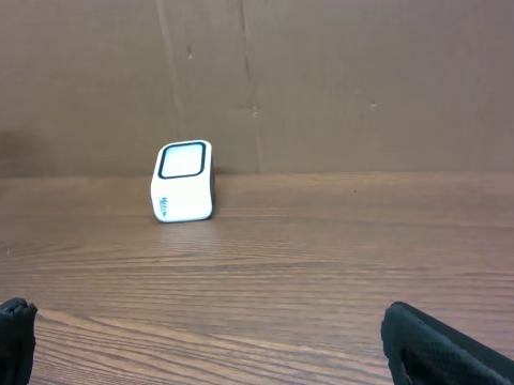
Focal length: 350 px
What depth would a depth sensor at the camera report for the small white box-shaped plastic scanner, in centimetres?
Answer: 52.9 centimeters
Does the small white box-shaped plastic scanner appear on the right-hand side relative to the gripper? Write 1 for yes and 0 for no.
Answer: 0
